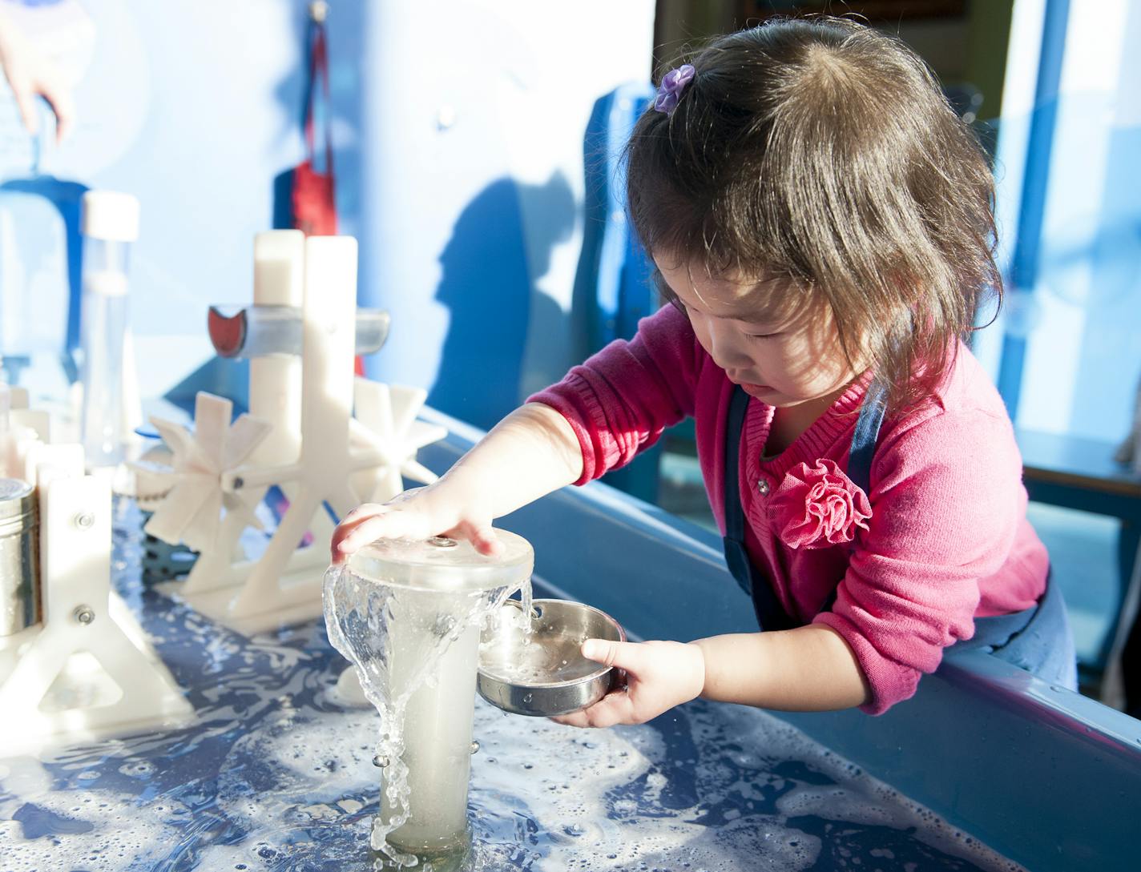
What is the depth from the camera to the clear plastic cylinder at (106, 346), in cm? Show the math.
Edge pixels: (111, 191), (106, 467)
Real span across the line of sight: about 34.0 cm
Span in pixels = sqrt((111 - 106)^2 + (467 - 191)^2) = 276 px
Focal length: about 1070 px
Distance from the camera = focal length * real span / span in pixels = 1070 * 34.0 / 276 = 131.8 cm
